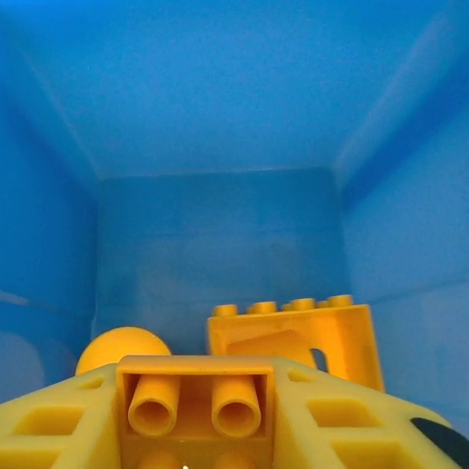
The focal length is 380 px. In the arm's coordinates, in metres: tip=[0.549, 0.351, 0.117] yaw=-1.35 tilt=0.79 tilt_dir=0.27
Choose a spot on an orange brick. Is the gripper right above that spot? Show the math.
Orange brick: at (194, 392)
Where the gripper would land: (195, 379)
Offset right in the picture: about 0.001 m
Offset up in the picture: about -0.002 m
Picture right, in the arm's axes = (cos(yaw), sin(yaw)) = (cos(-1.35), sin(-1.35)) = (0.219, -0.976)
Picture up, in the arm's axes = (-sin(yaw), cos(yaw)) = (0.976, 0.219)
Move = offset right * picture right + offset up * picture up = 0.001 * (0.219, -0.976) + (-0.002) * (0.976, 0.219) = (-0.002, -0.001) m
New position = tip + move = (0.549, 0.351) + (-0.002, -0.001) = (0.547, 0.350) m
Length of the move = sqrt((-0.002)^2 + (-0.001)^2) = 0.002 m
Lined up (within 0.02 m)? 0.002 < 0.02, so yes
